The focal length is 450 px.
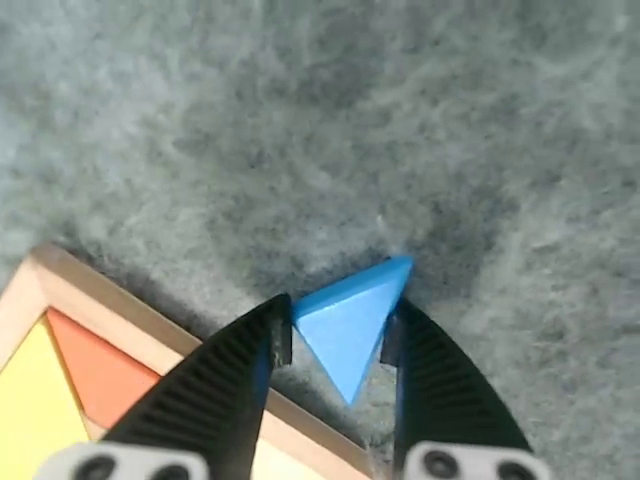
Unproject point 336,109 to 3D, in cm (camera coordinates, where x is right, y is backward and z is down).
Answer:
(0.2, -9.9, -2.9)

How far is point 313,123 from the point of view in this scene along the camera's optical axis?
0.330ft

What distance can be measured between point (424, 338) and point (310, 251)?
0.035 m

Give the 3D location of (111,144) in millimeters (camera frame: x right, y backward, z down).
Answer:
(-51, -105, -22)

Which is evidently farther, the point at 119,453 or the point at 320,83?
the point at 320,83

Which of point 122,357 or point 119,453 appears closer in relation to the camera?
point 119,453

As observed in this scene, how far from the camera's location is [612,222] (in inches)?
4.19

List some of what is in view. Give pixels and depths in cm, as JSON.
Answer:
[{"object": "light blue triangle", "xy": [349, 318], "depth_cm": 11.1}]

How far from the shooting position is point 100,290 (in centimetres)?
11.5

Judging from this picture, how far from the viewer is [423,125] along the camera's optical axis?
9.9cm

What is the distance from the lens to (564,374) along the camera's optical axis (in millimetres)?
125

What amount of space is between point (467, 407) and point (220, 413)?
4.7cm

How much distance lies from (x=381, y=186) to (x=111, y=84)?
6.4cm

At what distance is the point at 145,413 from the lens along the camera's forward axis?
0.081m

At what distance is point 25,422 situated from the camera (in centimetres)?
13.0

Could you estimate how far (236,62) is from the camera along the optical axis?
0.315ft

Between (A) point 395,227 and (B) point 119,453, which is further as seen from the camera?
(A) point 395,227

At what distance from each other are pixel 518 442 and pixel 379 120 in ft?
0.226
